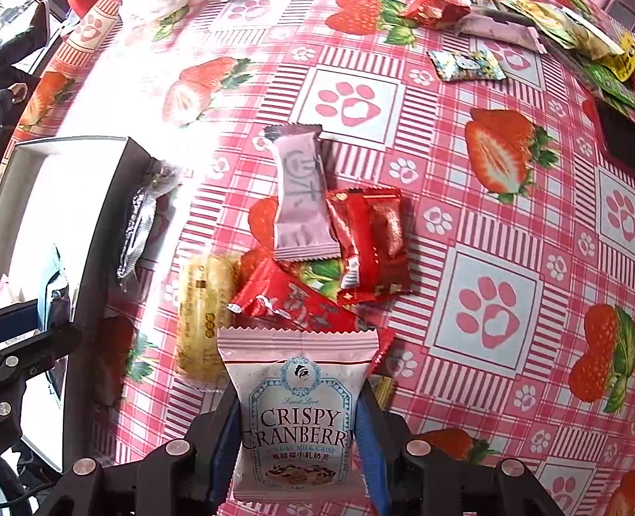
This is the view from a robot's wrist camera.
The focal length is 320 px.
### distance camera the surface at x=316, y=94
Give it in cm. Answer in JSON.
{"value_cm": 25.0}

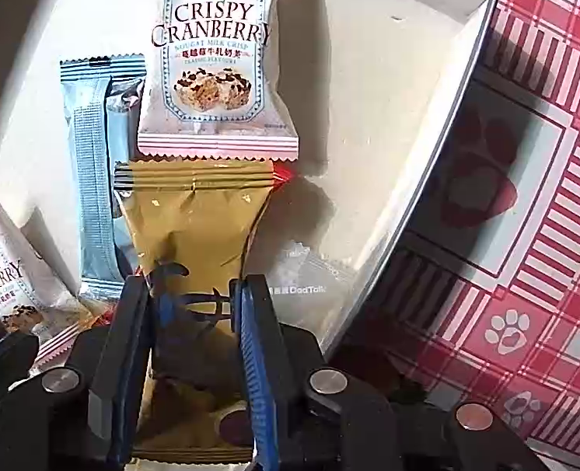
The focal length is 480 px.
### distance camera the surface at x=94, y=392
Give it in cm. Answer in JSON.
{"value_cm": 7.6}

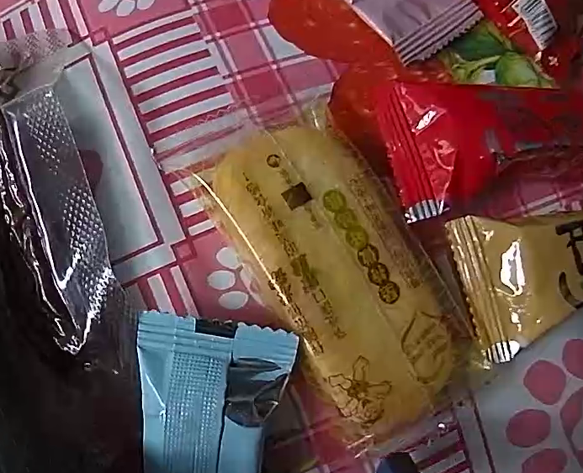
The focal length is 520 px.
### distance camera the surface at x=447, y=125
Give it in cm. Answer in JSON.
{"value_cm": 12.6}

